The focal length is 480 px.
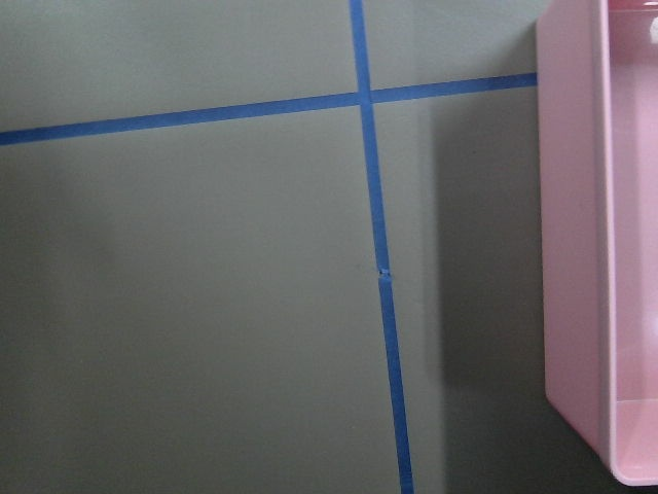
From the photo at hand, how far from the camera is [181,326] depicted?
0.36 metres

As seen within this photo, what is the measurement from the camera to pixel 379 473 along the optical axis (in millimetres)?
367

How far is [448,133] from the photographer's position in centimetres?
35.8

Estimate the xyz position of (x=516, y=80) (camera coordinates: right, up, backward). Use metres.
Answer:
(0.139, 0.126, -0.356)

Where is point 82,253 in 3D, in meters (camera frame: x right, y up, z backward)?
(-0.186, -0.003, -0.359)

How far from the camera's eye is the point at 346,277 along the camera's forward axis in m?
0.36

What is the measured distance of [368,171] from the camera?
35.8 centimetres

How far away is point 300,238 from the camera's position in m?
0.36

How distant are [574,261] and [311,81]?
0.727 ft

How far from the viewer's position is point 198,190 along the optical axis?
0.36m

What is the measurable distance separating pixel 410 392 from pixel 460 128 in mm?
203

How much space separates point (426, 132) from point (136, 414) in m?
0.31

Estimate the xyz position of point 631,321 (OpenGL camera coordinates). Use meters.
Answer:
(0.227, -0.054, -0.358)

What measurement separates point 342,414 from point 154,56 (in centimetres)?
30.3

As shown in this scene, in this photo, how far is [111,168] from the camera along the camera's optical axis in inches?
14.06

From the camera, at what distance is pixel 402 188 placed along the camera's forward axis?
14.13 inches

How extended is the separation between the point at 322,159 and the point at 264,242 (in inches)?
2.99

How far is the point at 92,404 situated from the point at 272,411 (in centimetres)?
13.8
